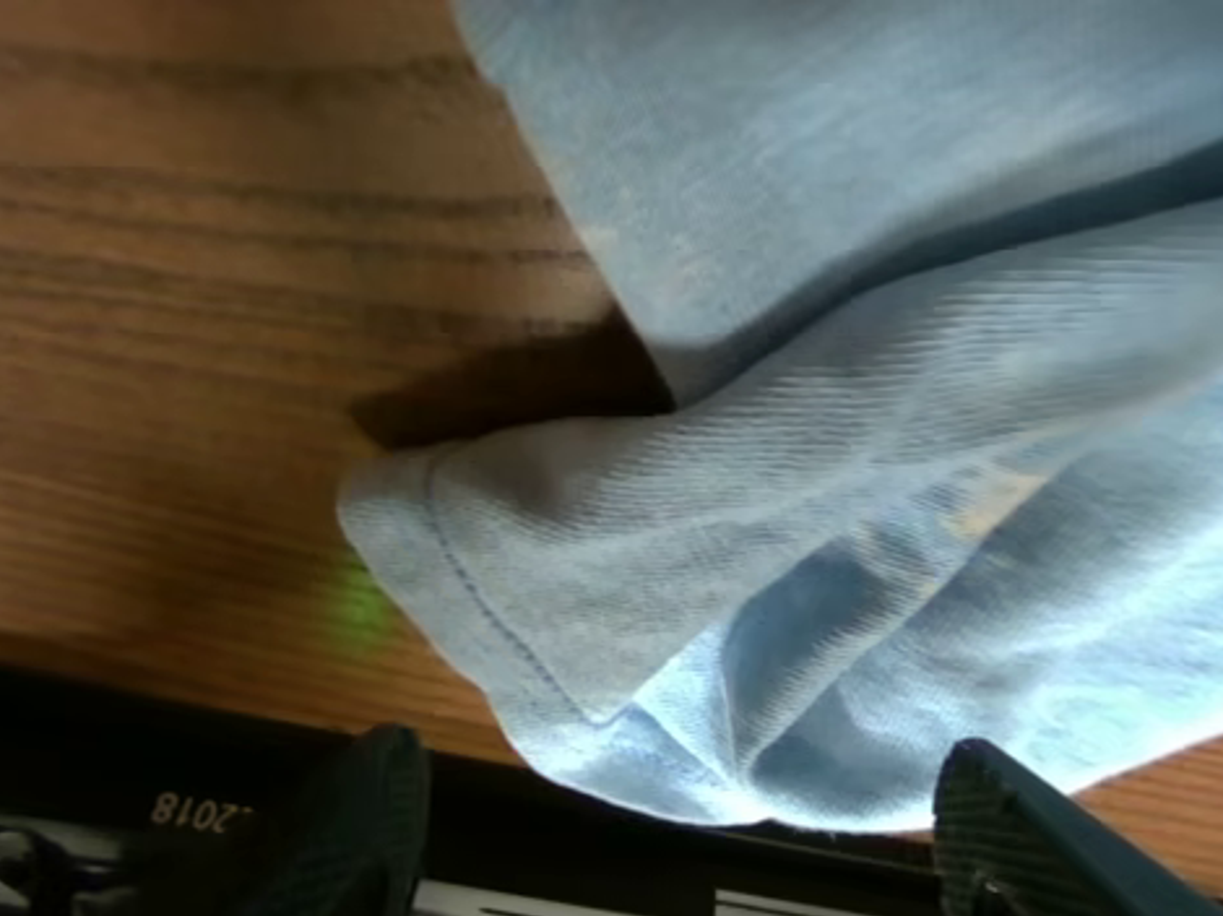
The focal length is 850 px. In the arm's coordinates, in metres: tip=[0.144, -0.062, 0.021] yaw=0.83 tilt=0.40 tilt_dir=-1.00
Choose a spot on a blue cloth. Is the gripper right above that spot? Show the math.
Blue cloth: at (1057, 261)
Going straight down, the gripper lands at: (695, 644)
Offset right in the image ≈ 0.029 m
Offset up in the image ≈ 0.053 m
Image right, in the arm's axes = (cos(yaw), sin(yaw)) = (cos(0.83), sin(0.83)) = (0.675, 0.738)
Image up, in the arm's axes = (-sin(yaw), cos(yaw)) = (-0.738, 0.675)
Move = offset right · image right + offset up · image up = 0.029 · (0.675, 0.738) + 0.053 · (-0.738, 0.675) = (-0.020, 0.057) m
New position = tip + move = (0.144, -0.062) + (-0.020, 0.057) = (0.124, -0.005) m
Length of the move = √((-0.020)² + 0.057²) = 0.060 m
Lined up (within 0.02 m)? 0.060 ≥ 0.02, so no
